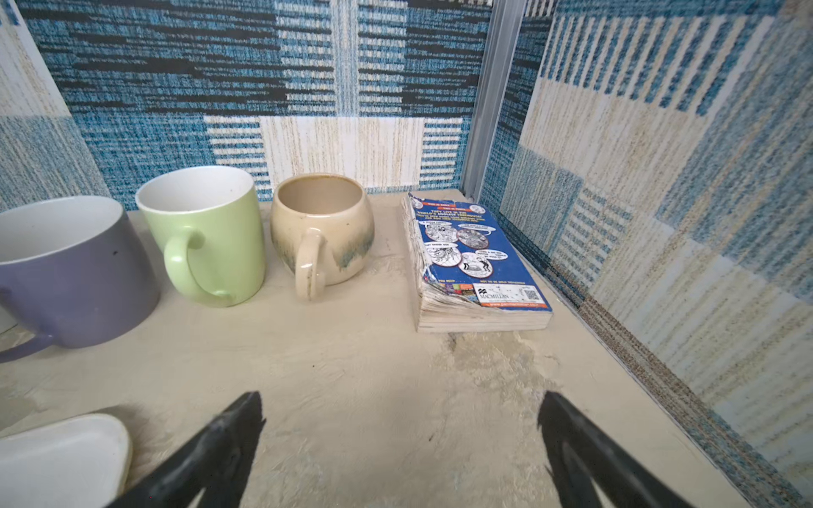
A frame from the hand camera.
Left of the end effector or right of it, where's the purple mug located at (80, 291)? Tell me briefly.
Left!

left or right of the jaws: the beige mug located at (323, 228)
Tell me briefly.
Left for the beige mug located at (323, 228).

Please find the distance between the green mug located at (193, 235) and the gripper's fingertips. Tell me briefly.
approx 19.9 cm

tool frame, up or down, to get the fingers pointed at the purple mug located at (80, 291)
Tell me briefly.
Move the gripper down.

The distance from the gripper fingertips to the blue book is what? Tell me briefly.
Approximately 19.6 cm.

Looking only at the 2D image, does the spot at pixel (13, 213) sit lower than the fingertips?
No.

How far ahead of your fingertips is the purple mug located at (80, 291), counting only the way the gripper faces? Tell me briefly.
I'd say 11.2 cm.

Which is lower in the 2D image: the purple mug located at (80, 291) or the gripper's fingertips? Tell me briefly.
The gripper's fingertips are lower in the 2D image.

